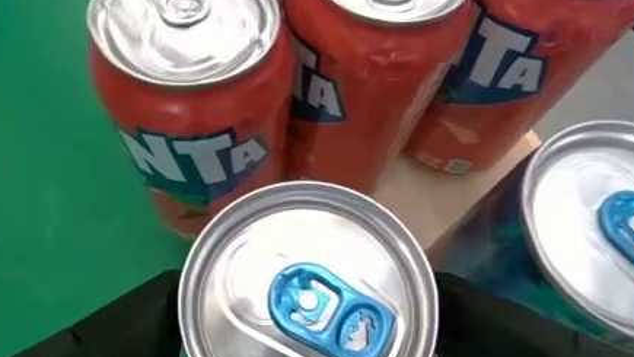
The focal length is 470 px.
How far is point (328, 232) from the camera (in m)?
0.10
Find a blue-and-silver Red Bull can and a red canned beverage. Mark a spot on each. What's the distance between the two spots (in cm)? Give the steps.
Blue-and-silver Red Bull can: pixel (309, 290), depth ≈ 9.5 cm
Red canned beverage: pixel (193, 53), depth ≈ 13.8 cm
Offset in the image plane ≈ 6.9 cm
Depth offset = 13.8 - 9.5 = 4.3 cm
Total distance = sqrt(offset in the image plane^2 + depth offset^2) = sqrt(6.9^2 + 4.3^2) = 8.1 cm
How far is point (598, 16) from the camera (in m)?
0.15
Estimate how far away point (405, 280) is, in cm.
9.7
